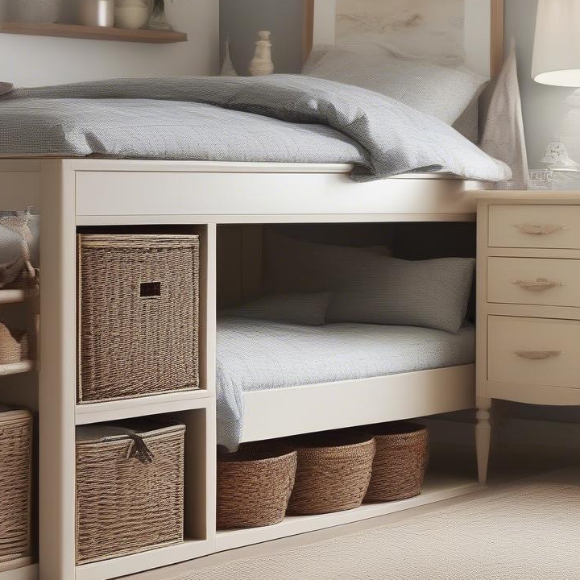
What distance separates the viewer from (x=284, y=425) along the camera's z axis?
115 inches

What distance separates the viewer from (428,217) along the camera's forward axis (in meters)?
3.42

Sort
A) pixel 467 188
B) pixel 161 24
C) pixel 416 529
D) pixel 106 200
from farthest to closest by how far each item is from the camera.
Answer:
pixel 161 24, pixel 467 188, pixel 416 529, pixel 106 200

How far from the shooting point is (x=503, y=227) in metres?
3.47

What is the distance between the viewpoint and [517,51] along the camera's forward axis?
13.6ft

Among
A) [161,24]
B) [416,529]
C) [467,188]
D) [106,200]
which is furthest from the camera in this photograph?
[161,24]

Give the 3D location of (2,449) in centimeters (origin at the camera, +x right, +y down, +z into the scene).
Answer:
(-53, 29, 240)

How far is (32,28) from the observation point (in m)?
4.28

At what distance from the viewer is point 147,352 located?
260 centimetres

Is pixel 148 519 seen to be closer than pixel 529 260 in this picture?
Yes

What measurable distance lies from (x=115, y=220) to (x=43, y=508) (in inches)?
22.1

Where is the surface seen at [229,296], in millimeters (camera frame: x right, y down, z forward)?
(-188, 19, 4063)

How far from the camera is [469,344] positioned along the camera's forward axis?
11.6 ft

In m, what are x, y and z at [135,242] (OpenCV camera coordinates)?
(-0.30, -0.09, 2.57)

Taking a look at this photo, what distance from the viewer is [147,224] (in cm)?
263

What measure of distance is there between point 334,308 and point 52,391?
4.55 ft

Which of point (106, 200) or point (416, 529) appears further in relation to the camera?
point (416, 529)

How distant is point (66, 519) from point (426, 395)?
121 centimetres

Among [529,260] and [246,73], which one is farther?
[246,73]

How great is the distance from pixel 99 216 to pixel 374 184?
92 centimetres

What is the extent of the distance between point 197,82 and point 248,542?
43.0 inches

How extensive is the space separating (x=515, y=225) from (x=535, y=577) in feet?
3.77

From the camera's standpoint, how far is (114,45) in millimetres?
4642
